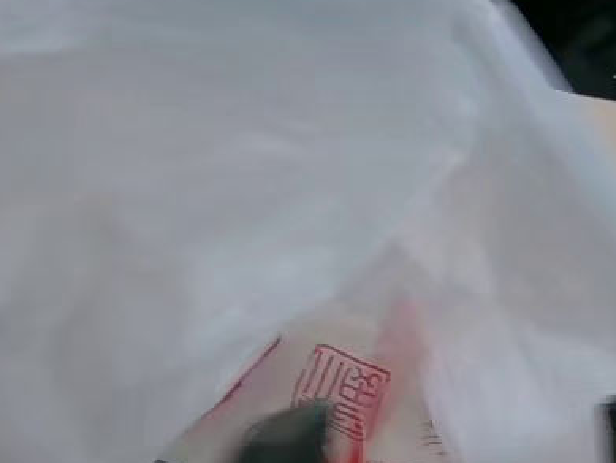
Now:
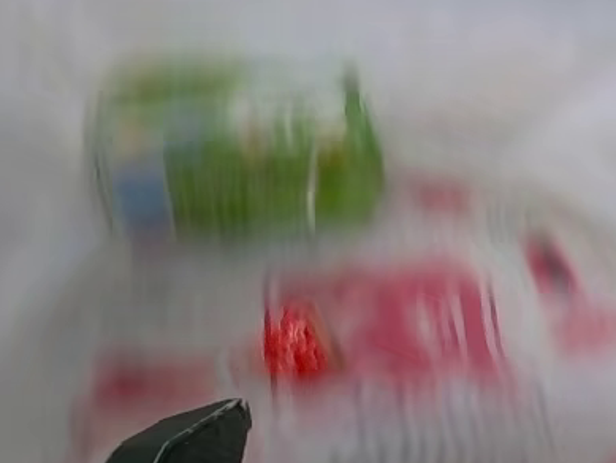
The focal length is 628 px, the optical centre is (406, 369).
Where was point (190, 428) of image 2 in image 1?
on the gripper
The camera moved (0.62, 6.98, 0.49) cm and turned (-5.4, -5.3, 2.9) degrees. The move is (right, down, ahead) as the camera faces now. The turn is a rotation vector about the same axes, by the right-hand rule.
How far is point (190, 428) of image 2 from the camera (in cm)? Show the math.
In image 1: it moves with the camera, so can't triangulate
Depth ≈ 8.1 cm
